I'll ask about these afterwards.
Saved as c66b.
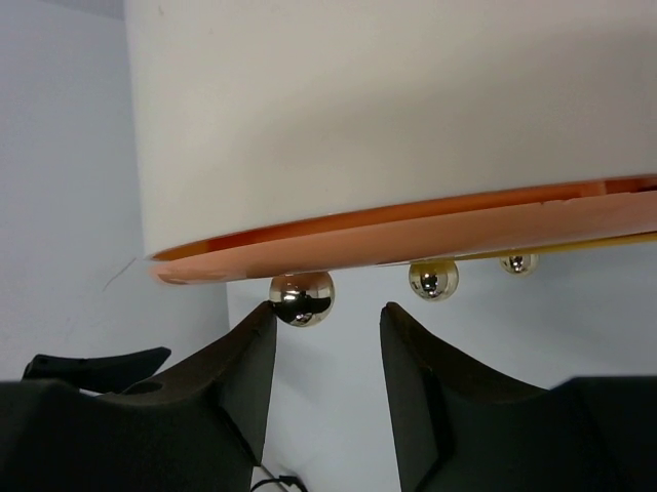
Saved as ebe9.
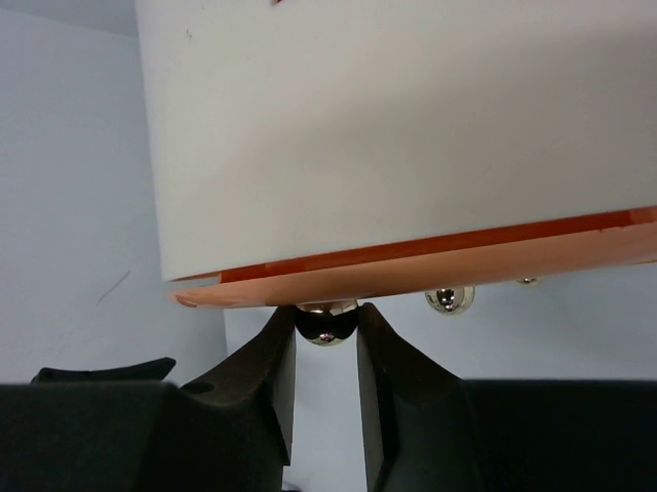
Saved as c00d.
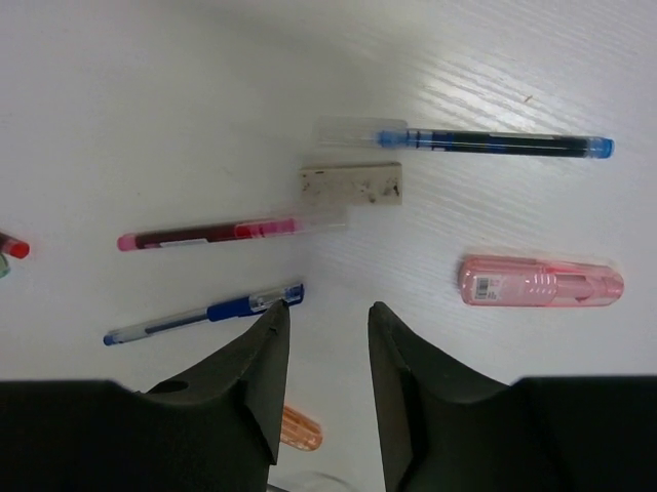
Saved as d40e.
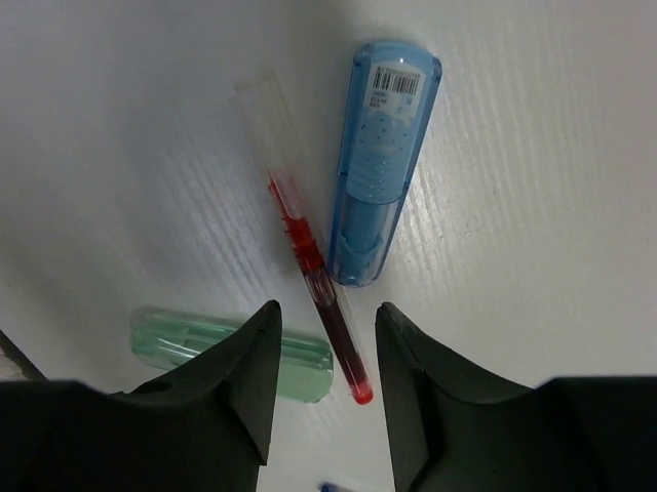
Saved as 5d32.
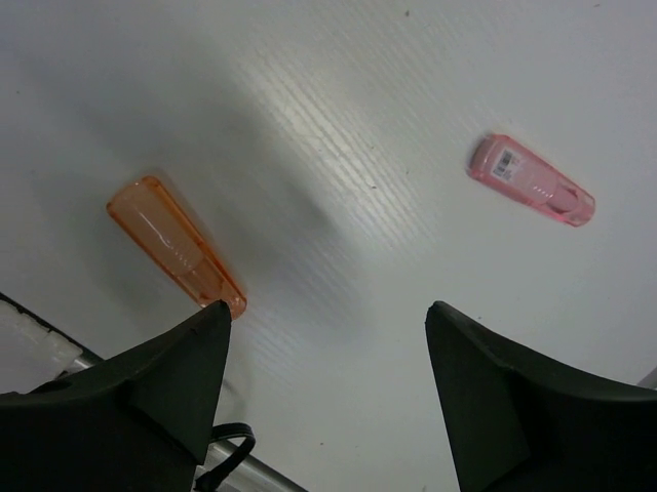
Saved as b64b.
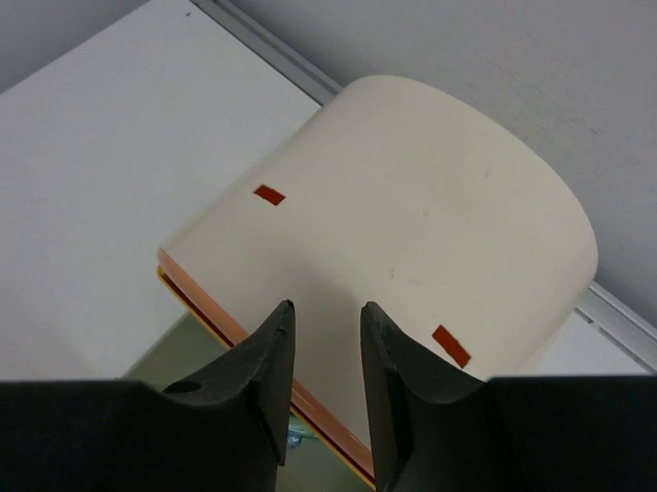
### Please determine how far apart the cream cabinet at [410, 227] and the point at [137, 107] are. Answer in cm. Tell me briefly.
Around 48.7 centimetres.

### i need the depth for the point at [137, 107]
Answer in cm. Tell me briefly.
Looks like 52.9 centimetres.

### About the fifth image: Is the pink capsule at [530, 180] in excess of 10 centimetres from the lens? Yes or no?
Yes.

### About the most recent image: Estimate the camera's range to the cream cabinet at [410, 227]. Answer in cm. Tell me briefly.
Around 18.6 centimetres.

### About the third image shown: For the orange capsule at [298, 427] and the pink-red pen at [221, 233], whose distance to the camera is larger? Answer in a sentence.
The orange capsule is more distant.

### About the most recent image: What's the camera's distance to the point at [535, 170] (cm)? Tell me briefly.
Close to 19.9 centimetres.

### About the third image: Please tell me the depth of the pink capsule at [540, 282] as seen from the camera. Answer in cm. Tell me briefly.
Close to 21.5 centimetres.

